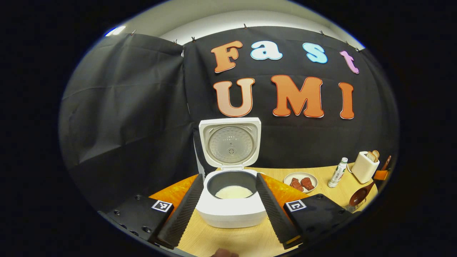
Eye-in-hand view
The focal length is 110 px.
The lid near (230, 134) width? Close to 23.3 cm.
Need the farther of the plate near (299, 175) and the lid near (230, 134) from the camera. It would be the plate.
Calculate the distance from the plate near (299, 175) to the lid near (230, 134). About 50.3 cm, straight-line.
